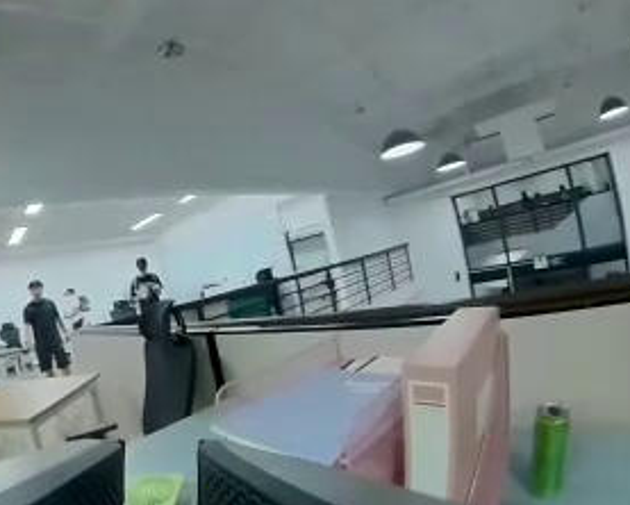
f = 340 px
- Judging from the image, how far is point 67,194 from point 405,7?
[a] 3.8 metres
[b] 6.0 metres
- a
- how far point 253,171 from point 264,158
[a] 0.3 metres
[b] 1.1 metres
[c] 2.3 metres
[d] 0.5 metres
- a
- Give the depth of point 253,171 relative to the camera.
[a] 2.1 metres
[b] 4.0 metres
[c] 1.1 metres
[d] 7.5 metres
- b
- Point 280,162 is how far from the camera?
[a] 4.4 metres
[b] 6.6 metres
[c] 14.9 metres
[d] 9.9 metres
- a
- need distance point 280,162 to point 176,367
[a] 3.6 metres
[b] 1.4 metres
[c] 2.2 metres
- a
